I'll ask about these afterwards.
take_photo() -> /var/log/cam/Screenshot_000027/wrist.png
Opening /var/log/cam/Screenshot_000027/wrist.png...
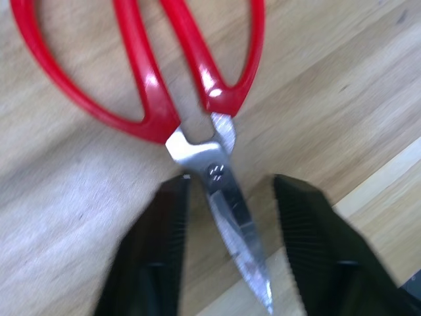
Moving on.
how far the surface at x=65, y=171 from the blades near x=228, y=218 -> Approximately 6.3 cm.
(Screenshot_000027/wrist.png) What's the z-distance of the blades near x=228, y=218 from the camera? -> Approximately 10.2 cm.
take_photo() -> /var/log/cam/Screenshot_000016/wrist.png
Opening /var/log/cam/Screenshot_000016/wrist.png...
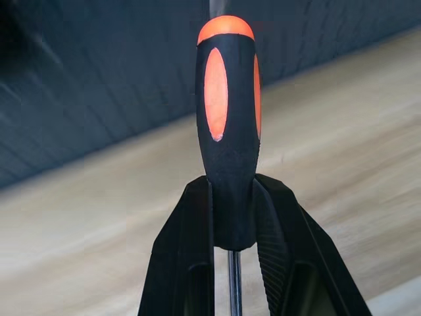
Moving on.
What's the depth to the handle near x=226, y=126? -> Approximately 8.5 cm.
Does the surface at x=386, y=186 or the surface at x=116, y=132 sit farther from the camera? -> The surface at x=116, y=132.
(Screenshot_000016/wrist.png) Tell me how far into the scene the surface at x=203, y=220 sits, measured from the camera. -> Approximately 7.0 cm.
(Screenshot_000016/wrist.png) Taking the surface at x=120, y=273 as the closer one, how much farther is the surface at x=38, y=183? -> Approximately 7.7 cm.
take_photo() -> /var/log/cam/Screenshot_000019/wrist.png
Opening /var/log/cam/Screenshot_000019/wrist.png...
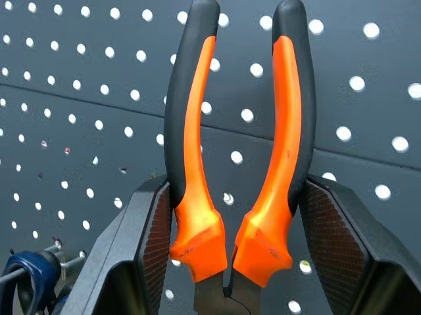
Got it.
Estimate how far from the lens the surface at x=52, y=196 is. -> Approximately 18.0 cm.
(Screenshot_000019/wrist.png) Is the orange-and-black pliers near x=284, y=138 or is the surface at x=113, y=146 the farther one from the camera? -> The surface at x=113, y=146.
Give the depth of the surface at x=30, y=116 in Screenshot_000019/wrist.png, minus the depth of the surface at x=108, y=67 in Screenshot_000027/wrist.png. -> 8.9 cm.
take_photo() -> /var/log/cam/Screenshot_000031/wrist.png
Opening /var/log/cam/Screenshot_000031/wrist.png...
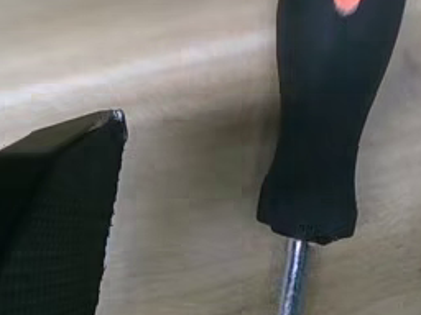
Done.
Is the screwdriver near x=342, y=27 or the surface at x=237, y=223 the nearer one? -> The screwdriver near x=342, y=27.
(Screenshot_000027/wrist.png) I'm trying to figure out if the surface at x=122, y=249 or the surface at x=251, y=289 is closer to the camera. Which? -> The surface at x=122, y=249.
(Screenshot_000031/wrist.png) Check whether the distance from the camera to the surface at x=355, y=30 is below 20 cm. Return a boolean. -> True
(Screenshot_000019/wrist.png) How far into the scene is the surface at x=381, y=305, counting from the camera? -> Approximately 6.1 cm.
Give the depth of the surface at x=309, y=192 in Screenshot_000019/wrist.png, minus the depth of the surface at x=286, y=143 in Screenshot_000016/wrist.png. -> -17.9 cm.
